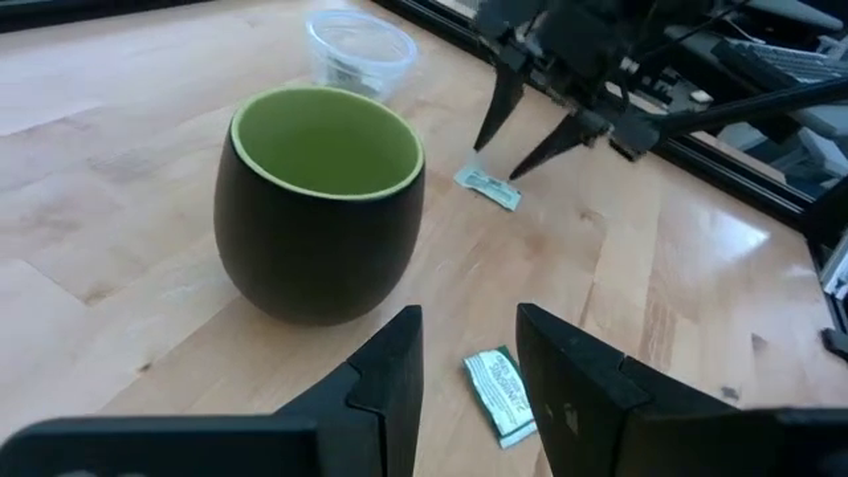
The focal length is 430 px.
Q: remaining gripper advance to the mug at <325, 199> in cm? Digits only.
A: 6.6
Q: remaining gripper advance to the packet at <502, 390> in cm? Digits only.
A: 10.9
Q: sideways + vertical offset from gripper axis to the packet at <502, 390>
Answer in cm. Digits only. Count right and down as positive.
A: [3.3, 11.0]
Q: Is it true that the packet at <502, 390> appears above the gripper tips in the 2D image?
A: no
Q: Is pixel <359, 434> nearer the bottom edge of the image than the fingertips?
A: yes
